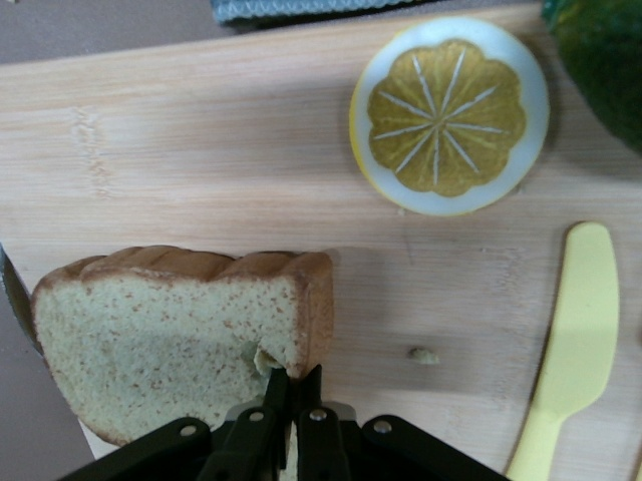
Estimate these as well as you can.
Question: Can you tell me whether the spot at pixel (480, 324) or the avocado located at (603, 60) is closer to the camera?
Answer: avocado located at (603, 60)

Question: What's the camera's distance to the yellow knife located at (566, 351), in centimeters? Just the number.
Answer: 14.0

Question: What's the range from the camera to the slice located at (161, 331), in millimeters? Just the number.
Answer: 152

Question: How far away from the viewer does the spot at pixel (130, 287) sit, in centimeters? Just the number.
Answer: 14.8

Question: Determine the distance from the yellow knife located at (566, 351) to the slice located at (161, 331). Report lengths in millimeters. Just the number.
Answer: 153

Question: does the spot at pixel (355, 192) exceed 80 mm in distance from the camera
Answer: yep

